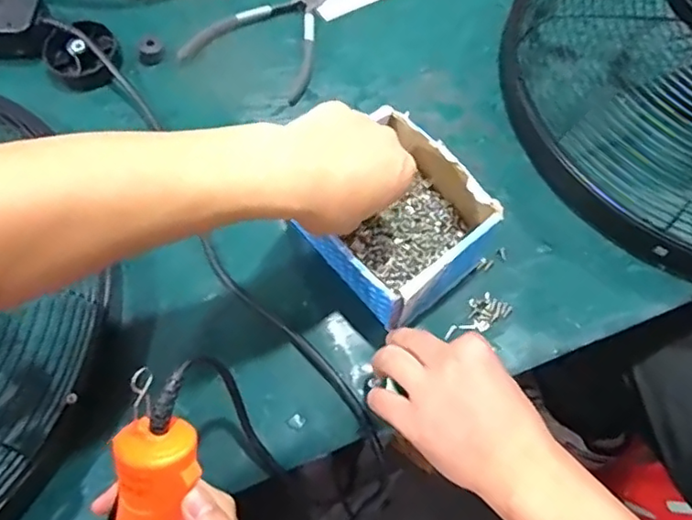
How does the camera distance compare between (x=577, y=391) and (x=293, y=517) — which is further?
(x=577, y=391)

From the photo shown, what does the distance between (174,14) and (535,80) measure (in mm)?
357

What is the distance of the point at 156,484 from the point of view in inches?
12.50

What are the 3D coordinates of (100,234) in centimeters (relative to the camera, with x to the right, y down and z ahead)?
(-11.8, -1.2, 28.4)

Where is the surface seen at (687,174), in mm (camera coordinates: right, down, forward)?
(302, -76, 534)

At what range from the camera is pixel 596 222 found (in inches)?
20.11

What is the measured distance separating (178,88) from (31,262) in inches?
13.25

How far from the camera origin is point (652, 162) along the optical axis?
1.773 ft

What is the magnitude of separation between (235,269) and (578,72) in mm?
380

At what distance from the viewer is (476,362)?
0.373 m

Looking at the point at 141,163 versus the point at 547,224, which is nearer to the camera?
the point at 141,163

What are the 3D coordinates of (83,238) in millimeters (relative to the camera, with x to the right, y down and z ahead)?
(-124, -10, 280)

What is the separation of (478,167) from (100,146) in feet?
1.130

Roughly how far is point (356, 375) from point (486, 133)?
258 millimetres

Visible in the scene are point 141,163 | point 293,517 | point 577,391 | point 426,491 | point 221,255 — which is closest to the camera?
point 141,163

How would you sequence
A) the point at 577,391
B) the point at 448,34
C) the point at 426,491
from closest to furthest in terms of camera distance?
the point at 448,34 → the point at 577,391 → the point at 426,491

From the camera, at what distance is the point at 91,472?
0.420 m

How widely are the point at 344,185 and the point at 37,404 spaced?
11.46 inches

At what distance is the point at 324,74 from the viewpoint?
56.5 cm

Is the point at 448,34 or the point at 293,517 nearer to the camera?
the point at 293,517

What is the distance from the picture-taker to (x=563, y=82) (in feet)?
1.900

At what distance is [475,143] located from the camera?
0.546 metres

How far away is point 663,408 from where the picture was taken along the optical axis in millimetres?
558
